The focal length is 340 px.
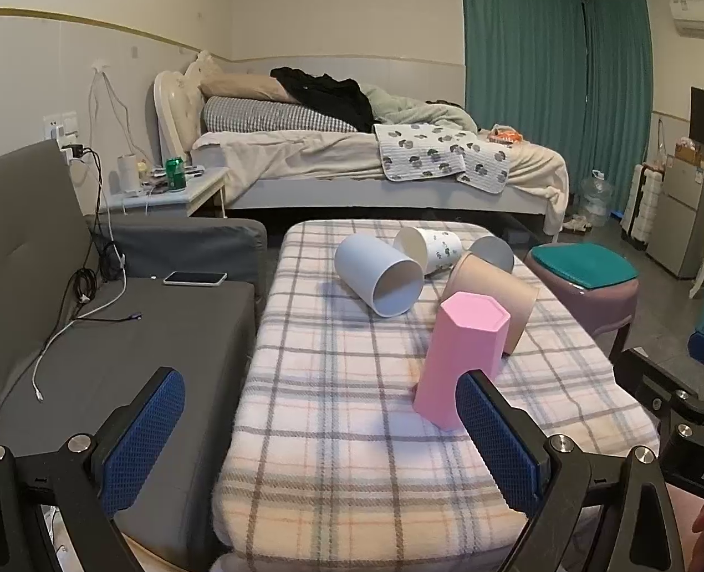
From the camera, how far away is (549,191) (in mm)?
1563

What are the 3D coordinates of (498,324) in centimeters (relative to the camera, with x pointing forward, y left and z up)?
(21.8, -10.1, -2.7)

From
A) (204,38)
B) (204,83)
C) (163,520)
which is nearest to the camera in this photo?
(163,520)

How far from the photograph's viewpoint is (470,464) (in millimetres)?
221

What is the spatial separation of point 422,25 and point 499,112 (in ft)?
3.622

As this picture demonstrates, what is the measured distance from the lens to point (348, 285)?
0.446 metres

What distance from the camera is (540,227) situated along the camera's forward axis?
1.798 m

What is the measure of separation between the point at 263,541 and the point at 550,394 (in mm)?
273

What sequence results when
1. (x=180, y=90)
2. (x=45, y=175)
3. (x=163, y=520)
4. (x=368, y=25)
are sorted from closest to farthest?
1. (x=163, y=520)
2. (x=45, y=175)
3. (x=180, y=90)
4. (x=368, y=25)

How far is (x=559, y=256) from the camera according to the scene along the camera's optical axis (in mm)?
661

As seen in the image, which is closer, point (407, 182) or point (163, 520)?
point (163, 520)

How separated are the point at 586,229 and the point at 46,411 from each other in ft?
10.130

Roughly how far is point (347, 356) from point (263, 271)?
2.026ft

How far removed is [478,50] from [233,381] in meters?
3.317

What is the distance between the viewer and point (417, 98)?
266.8cm

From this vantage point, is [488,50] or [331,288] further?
[488,50]

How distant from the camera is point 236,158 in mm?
1423

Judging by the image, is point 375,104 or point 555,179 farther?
point 375,104

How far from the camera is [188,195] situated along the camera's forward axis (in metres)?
0.988

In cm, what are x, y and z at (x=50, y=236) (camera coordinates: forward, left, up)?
(57.6, 71.8, 11.5)

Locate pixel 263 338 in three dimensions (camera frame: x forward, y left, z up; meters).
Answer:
(0.341, 0.090, -0.055)

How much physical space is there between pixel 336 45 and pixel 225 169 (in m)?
1.926

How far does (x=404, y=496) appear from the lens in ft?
0.656
